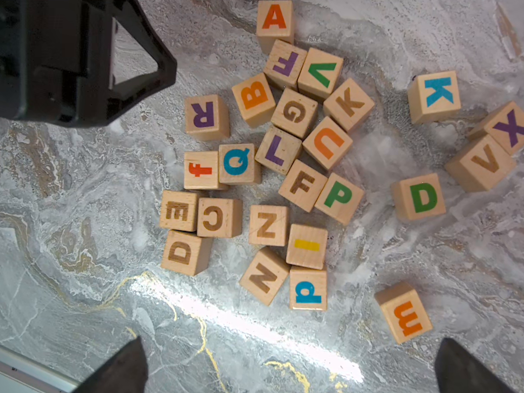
required end effector move to reach the letter blocks (centimetres): 0.4 right, 3.2 up and 17.8 forward
